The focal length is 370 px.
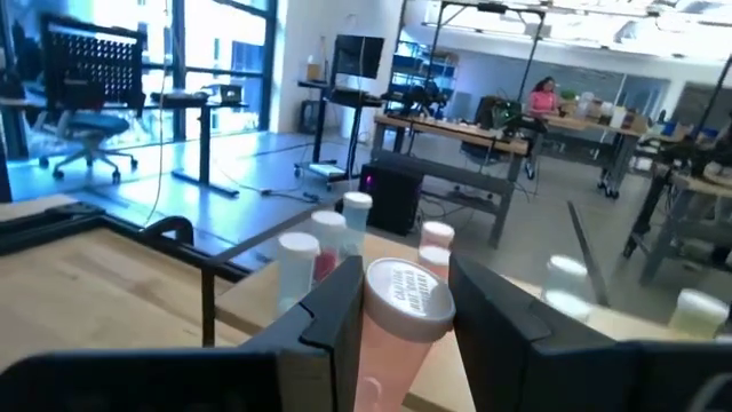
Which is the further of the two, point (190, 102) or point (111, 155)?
point (111, 155)

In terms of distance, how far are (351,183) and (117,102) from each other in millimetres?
2178

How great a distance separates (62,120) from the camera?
2.90 meters

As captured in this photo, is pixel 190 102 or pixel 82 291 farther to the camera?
pixel 190 102

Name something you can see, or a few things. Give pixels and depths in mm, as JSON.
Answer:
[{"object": "pink bottle", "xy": [403, 315], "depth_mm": 88}]

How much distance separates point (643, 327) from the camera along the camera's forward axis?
0.33 metres

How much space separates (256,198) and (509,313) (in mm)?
3368

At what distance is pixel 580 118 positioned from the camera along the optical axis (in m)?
4.80

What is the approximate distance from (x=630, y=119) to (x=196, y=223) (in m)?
5.11

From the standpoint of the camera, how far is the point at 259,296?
28.5cm

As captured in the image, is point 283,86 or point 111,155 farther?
point 283,86

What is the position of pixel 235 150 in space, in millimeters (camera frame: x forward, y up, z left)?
(4573, 694, 1712)

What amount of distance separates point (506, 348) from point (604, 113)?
222.41 inches

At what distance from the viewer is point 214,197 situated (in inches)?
122.49

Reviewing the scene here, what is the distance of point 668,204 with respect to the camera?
9.583 ft

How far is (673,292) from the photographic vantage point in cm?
274.3

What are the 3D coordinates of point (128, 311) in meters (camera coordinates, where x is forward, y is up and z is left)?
(0.454, -0.130, 0.303)

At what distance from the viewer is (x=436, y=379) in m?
0.23
